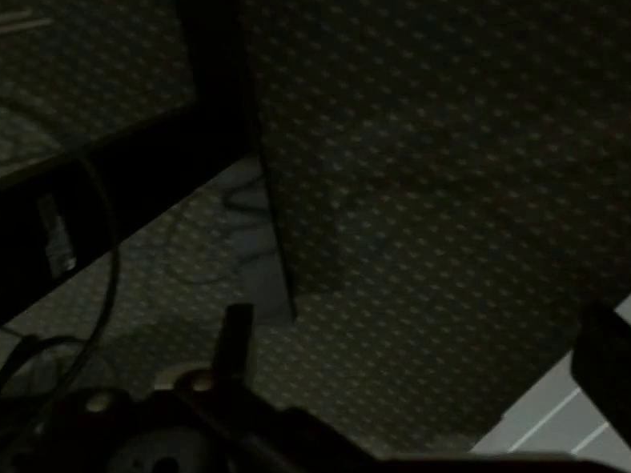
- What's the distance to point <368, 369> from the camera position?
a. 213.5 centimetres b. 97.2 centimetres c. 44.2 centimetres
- b. 97.2 centimetres
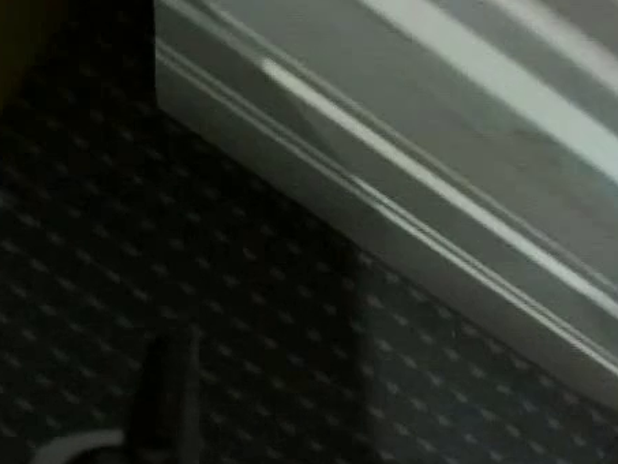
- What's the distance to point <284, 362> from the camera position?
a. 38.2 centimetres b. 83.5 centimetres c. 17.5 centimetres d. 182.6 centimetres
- b. 83.5 centimetres
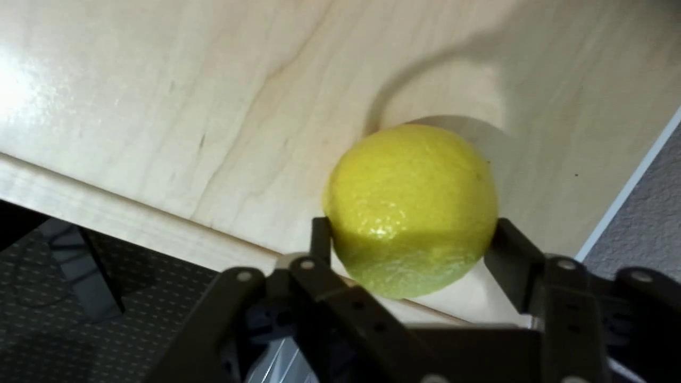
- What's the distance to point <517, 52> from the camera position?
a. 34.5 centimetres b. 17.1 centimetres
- b. 17.1 centimetres
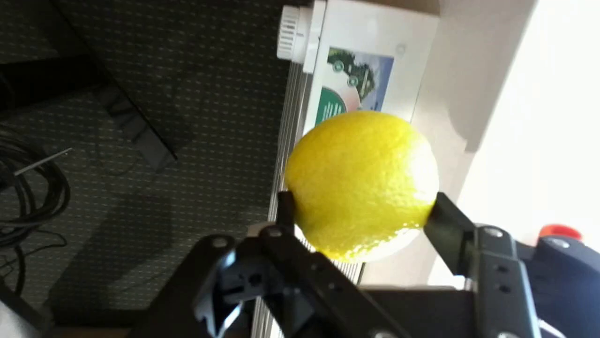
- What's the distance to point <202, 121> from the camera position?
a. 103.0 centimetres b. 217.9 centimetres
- a. 103.0 centimetres
